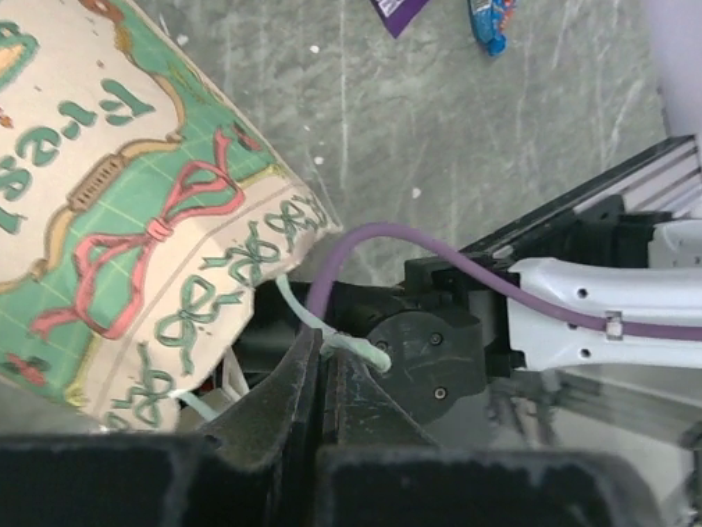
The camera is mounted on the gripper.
Of the point at (213, 205) and the point at (542, 167), the one sitting further away is the point at (542, 167).
The range from the camera to the point at (42, 256) is 17.7 centimeters.
Relative to the point at (291, 227), the point at (456, 109) is further back by 34.6 centimeters.
The point at (328, 93) appears at a camera distance of 47.8 centimeters.
